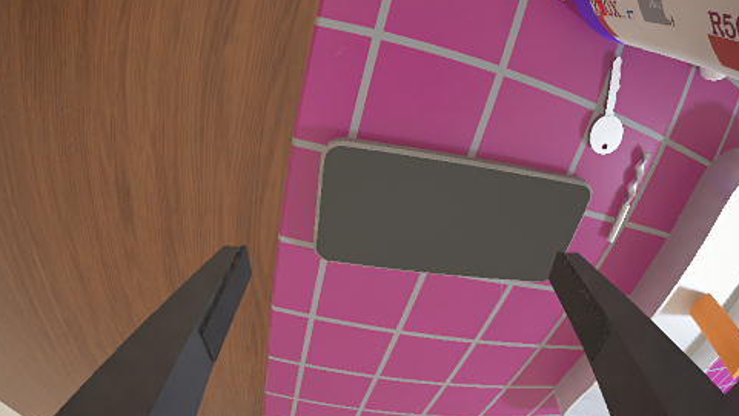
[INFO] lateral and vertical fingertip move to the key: Right: 11.3 cm, up: 3.0 cm.
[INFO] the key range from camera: 16.6 cm.
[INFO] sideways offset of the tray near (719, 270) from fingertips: Right: 30.0 cm.
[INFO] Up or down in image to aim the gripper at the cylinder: Down.
